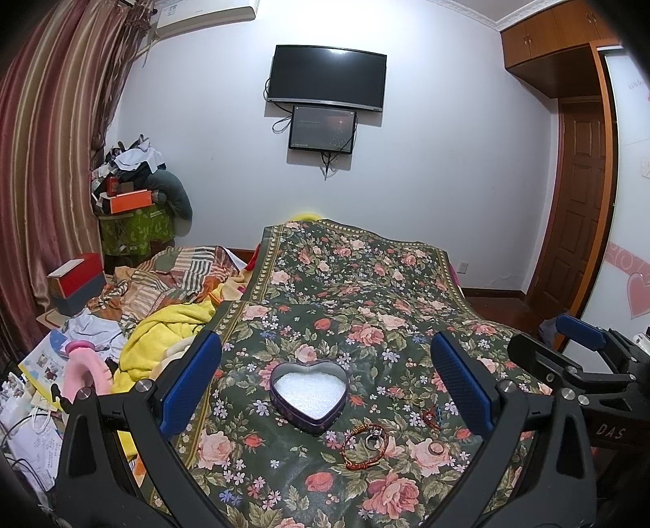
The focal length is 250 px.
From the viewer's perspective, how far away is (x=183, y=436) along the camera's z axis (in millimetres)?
228

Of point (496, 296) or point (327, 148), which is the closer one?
point (327, 148)

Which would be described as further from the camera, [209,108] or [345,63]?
[209,108]

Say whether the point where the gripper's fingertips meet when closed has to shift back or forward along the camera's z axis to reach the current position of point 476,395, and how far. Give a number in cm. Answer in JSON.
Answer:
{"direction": "back", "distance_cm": 6.5}

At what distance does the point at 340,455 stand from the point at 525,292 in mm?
2512

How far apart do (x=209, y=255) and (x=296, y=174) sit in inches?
31.66

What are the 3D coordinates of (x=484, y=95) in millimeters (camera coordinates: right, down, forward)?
(1209, -1274, 1306)

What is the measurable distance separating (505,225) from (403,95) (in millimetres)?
1320

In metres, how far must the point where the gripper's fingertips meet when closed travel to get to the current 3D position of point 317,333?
0.29

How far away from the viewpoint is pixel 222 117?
1375 millimetres

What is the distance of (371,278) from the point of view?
2.501 feet

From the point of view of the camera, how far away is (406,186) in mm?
1586

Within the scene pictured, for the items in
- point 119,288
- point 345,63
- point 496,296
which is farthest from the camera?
point 496,296

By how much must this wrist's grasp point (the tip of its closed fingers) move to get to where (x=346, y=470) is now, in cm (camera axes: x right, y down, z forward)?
(2.1, 18.6, 6.4)

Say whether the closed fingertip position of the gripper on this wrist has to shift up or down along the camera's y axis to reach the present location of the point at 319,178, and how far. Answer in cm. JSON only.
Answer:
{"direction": "up", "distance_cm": 57.4}

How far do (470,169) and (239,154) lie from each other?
1.64 metres

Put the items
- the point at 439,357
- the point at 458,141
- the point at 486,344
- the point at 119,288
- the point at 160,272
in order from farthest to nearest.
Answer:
1. the point at 458,141
2. the point at 160,272
3. the point at 119,288
4. the point at 486,344
5. the point at 439,357

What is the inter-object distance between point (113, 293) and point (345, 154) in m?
1.46

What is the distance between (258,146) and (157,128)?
2.799 feet

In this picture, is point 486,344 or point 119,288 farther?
point 119,288

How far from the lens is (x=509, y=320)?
1584mm

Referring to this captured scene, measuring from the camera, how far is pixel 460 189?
5.208 ft

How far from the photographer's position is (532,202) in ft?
5.28

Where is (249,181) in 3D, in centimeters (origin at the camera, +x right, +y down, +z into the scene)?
(-51.4, -53.7, 155.2)

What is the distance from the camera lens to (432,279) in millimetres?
877

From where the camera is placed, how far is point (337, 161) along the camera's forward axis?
1522 mm

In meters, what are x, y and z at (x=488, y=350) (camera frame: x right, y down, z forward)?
(0.280, 0.154, 0.346)
